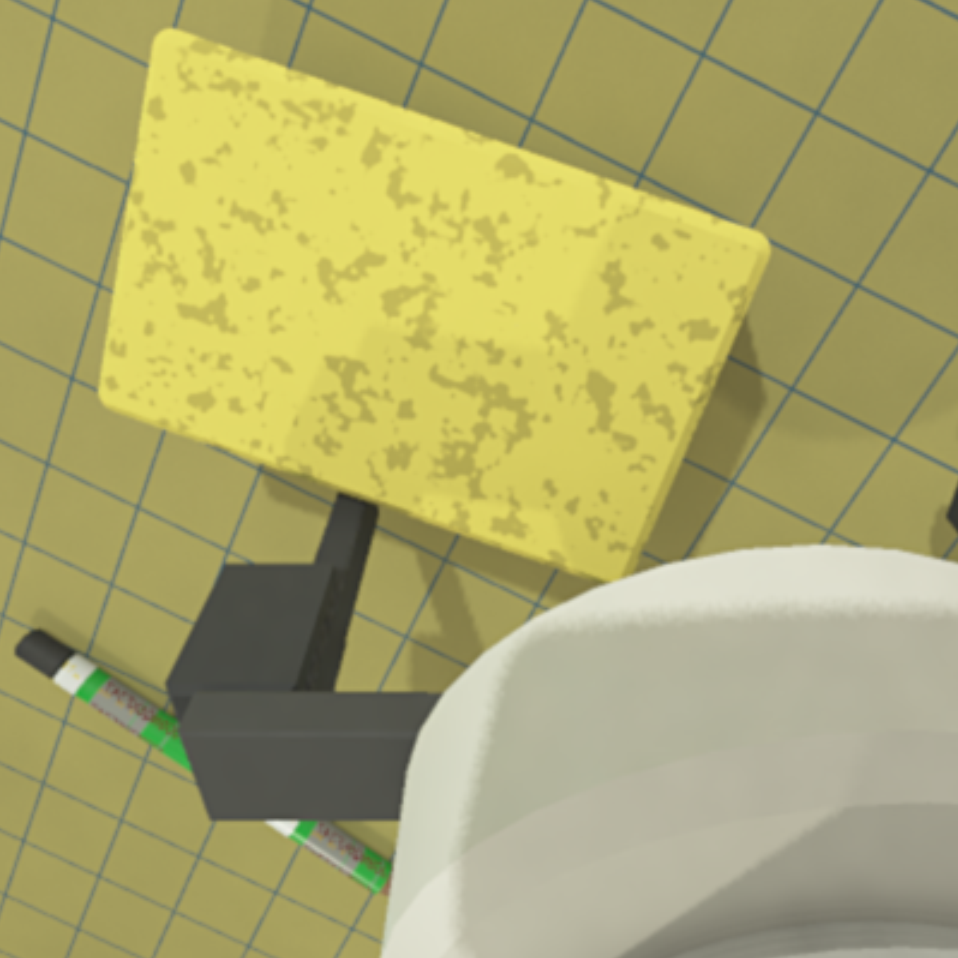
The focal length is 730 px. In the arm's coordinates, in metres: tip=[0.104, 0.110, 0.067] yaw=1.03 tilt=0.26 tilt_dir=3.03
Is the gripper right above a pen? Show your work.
Pen: at (164, 738)
Spot straight below the gripper: (657, 456)
Offset right in the image ≈ -0.115 m
Offset up in the image ≈ -0.076 m
Image right, in the arm's axes = (cos(yaw), sin(yaw)) = (cos(1.03), sin(1.03)) = (0.515, 0.857)
Image up, in the arm's axes = (-sin(yaw), cos(yaw)) = (-0.857, 0.515)
Move = offset right * image right + offset up * image up = -0.115 * (0.515, 0.857) + (-0.076) * (-0.857, 0.515) = (0.006, -0.138) m
Goal = tip + move = (0.104, 0.110) + (0.006, -0.138) = (0.110, -0.028) m
Length of the move = sqrt(0.006^2 + (-0.138)^2) = 0.138 m
Lined up (within 0.02 m)? 0.138 >= 0.02, so no
